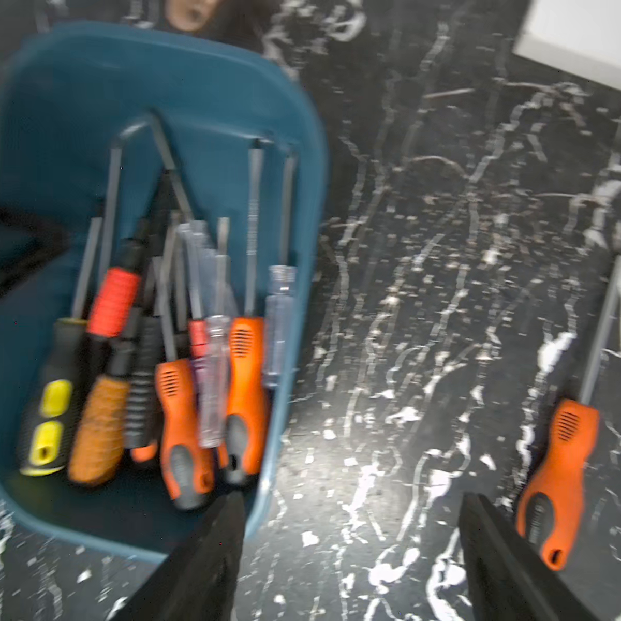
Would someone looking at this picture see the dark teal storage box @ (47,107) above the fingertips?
Yes
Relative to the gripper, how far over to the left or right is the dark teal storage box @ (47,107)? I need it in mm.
Left 167 millimetres
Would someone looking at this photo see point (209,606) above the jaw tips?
No
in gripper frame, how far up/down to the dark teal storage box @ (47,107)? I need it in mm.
Up 98 millimetres
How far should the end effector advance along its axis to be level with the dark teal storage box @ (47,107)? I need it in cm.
14.9 centimetres
